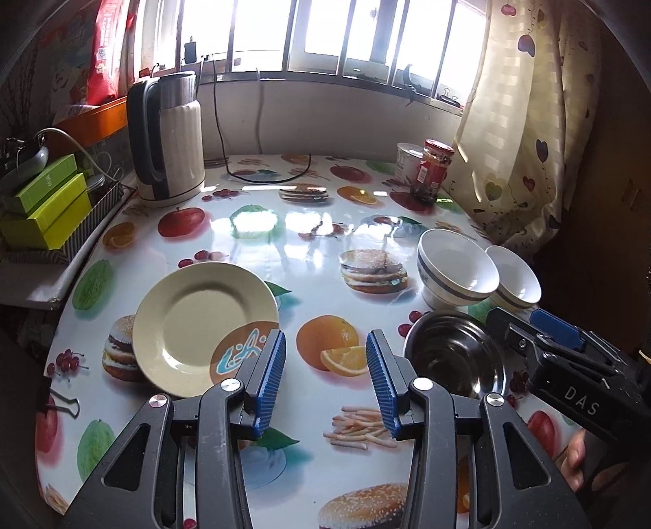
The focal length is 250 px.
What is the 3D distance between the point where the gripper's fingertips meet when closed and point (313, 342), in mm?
119

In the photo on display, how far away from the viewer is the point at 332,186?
489 millimetres

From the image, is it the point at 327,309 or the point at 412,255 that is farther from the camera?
the point at 412,255

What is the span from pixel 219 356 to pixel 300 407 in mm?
84

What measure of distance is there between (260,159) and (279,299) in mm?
430

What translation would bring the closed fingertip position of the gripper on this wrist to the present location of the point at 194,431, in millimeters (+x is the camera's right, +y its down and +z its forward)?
(-42, 17, -69)

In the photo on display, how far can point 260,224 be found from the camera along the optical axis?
14.38 inches

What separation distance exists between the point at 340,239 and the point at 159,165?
0.324 metres

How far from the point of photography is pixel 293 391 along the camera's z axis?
20.6cm

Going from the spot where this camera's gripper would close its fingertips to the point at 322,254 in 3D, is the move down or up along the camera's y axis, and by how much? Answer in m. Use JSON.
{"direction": "up", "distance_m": 0.059}

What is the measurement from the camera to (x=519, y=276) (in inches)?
11.80

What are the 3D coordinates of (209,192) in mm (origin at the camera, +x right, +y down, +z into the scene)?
(-216, -151, 420)

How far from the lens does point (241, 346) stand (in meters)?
0.203

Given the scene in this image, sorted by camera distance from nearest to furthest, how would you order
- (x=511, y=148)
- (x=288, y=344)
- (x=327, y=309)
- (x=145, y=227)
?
(x=288, y=344) < (x=327, y=309) < (x=145, y=227) < (x=511, y=148)

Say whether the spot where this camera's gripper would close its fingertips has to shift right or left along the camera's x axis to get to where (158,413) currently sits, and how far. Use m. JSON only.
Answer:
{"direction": "left", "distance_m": 0.052}

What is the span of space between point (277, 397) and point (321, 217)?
28.6 cm

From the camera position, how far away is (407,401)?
2.74 inches

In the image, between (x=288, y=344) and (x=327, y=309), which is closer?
(x=288, y=344)

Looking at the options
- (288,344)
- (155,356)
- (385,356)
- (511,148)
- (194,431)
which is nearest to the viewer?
(194,431)

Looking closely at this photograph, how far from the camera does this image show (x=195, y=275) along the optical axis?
0.795 feet

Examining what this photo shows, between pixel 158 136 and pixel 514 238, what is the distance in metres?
0.843

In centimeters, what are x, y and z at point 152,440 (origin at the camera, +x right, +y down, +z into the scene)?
(-4.8, 4.8, 4.6)

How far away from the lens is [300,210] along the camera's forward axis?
0.405 m

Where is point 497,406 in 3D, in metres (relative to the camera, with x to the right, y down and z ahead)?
(0.056, 0.043, 0.057)

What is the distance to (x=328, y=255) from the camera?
0.336 meters

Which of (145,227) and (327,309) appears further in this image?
(145,227)

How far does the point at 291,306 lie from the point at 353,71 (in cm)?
62.7
